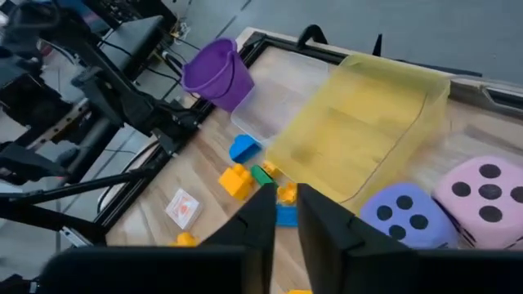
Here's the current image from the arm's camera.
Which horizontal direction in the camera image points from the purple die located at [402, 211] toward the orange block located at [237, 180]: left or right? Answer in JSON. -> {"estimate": "left"}
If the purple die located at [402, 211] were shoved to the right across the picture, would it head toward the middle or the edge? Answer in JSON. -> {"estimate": "the edge"}
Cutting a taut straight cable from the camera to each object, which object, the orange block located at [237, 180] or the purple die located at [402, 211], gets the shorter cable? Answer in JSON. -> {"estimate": "the purple die"}
